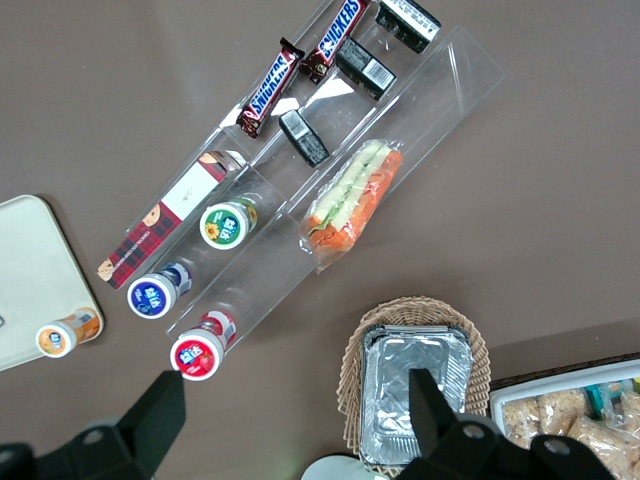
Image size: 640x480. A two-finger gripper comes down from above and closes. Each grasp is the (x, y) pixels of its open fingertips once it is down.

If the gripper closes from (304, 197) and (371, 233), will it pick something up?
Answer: Yes

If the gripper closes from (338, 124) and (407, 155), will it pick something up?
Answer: No

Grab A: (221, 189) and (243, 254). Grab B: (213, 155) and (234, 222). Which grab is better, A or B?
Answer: A

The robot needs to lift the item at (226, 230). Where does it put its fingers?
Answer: [[215, 196], [243, 249]]

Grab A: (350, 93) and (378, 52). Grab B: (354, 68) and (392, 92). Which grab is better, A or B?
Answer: A

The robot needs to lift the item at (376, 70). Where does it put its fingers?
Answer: [[350, 90], [377, 55]]

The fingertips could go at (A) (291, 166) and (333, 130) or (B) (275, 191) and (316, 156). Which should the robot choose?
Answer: A

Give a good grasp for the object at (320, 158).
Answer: [[289, 152], [322, 126]]

